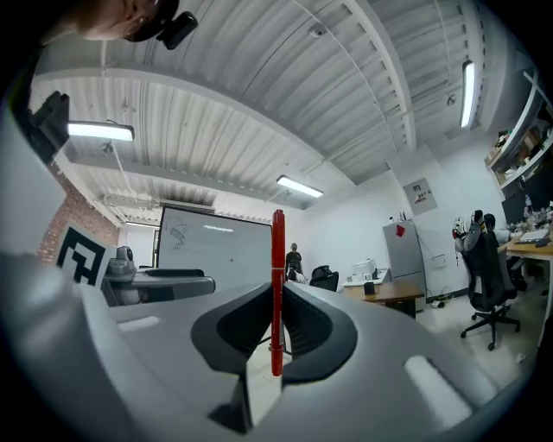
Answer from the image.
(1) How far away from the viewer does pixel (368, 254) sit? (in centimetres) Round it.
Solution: 231 cm
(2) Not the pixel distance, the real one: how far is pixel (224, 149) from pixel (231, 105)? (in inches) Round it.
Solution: 32 in
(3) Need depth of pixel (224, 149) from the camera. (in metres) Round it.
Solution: 1.73 m
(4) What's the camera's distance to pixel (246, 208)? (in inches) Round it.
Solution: 150 in
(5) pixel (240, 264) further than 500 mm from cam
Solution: yes
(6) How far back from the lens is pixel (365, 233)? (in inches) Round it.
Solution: 95 in
